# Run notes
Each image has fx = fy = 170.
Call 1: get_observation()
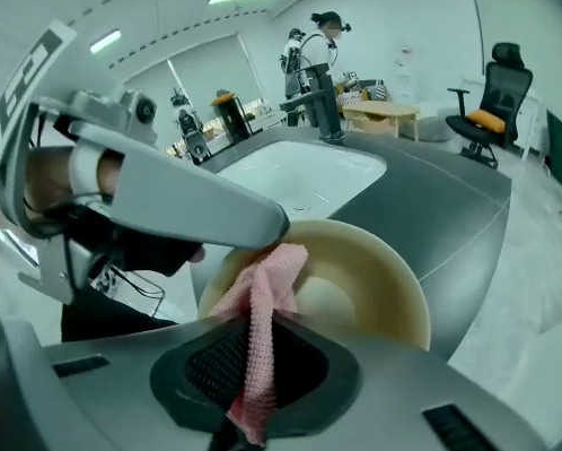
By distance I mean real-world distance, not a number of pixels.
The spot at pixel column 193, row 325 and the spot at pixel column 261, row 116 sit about 4484 mm from each other.
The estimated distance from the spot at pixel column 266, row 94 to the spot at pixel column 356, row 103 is 2772 mm.
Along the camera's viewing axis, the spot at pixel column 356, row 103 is 1899 mm out.
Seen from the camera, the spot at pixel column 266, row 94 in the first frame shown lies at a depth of 3637 mm.
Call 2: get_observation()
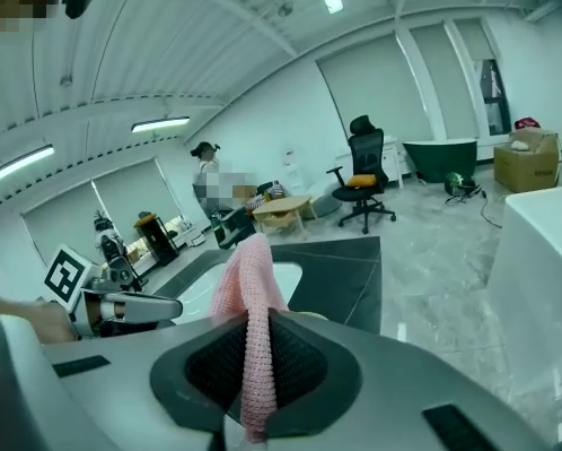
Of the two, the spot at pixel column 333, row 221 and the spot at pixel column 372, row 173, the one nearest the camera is the spot at pixel column 372, row 173.
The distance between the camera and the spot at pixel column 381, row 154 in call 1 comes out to 292 mm.
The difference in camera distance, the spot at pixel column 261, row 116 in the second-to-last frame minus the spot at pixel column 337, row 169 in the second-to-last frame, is 3341 mm.
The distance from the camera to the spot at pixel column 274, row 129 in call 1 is 691 mm.
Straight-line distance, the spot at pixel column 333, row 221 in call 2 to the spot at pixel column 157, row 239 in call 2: 3533 mm.
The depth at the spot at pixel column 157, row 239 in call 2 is 3149 mm.
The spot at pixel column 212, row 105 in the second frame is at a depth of 2970 mm.
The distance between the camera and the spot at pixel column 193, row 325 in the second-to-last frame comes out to 73 mm.
